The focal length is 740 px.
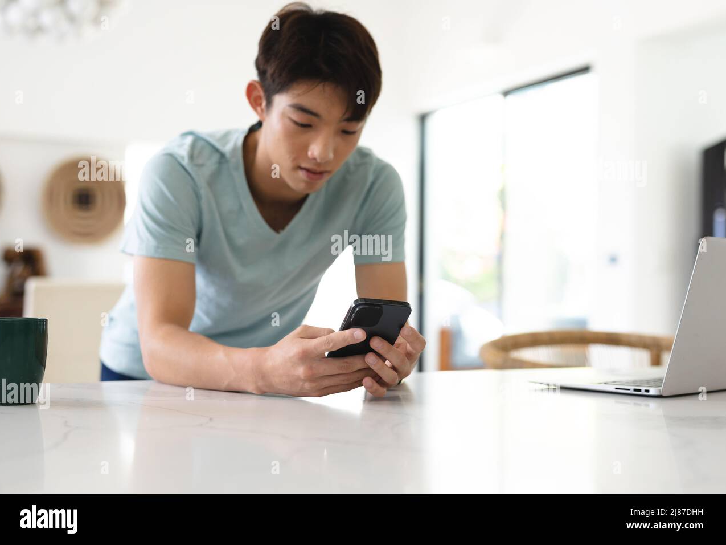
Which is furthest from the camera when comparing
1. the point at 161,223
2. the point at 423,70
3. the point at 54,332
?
the point at 423,70

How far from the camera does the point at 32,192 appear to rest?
14.5 feet

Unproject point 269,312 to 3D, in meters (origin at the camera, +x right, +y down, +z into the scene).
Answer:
(-0.18, 0.08, 1.40)

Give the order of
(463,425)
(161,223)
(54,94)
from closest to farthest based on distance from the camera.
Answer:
(463,425)
(161,223)
(54,94)

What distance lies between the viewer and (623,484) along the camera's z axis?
54 cm

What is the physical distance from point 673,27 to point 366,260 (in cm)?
263

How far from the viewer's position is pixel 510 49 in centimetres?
445

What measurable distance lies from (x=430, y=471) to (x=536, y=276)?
408 cm

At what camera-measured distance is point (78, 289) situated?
190cm

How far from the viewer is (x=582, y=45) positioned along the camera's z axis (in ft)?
12.8

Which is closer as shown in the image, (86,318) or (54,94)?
(86,318)

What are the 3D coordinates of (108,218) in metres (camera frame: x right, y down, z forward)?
(-1.59, -0.34, 4.59)

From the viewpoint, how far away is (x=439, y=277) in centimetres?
536

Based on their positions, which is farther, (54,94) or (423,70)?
(423,70)

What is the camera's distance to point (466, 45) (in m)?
4.81

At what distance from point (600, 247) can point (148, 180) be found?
299 cm

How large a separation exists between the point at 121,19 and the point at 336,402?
435 cm

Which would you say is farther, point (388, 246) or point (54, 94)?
point (54, 94)

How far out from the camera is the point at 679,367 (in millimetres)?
1035

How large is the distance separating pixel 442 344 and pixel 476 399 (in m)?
4.31

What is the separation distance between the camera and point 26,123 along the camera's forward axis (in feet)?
14.5

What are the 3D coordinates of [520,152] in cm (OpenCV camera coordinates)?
(98, -75, 460)

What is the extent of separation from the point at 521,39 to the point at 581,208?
3.55 feet
